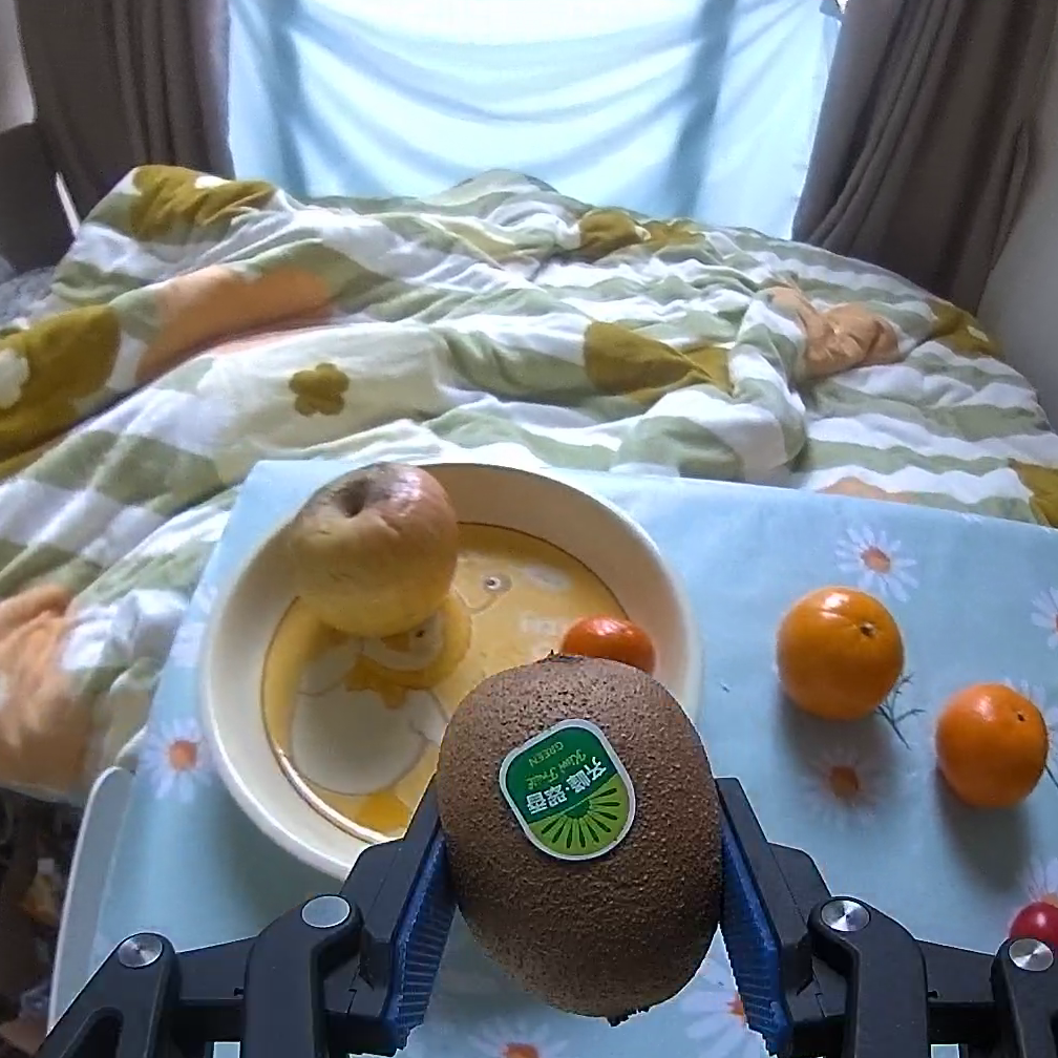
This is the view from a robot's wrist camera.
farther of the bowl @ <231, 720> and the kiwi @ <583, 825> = bowl
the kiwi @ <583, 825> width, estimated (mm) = 44
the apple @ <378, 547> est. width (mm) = 71
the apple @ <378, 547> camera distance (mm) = 225
